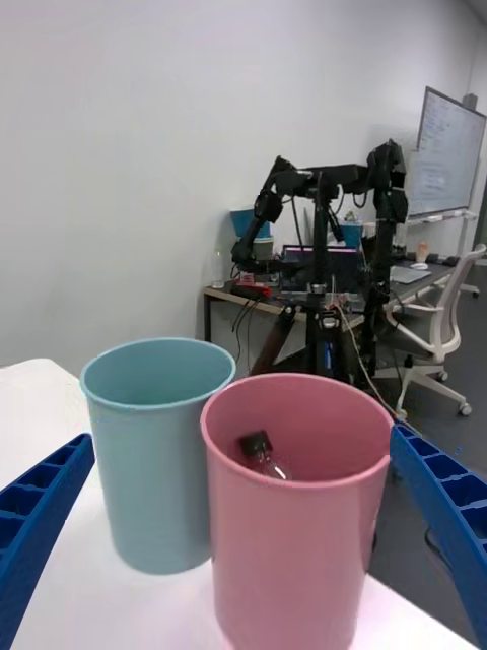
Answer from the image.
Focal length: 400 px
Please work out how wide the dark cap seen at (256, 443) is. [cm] 2.0 cm
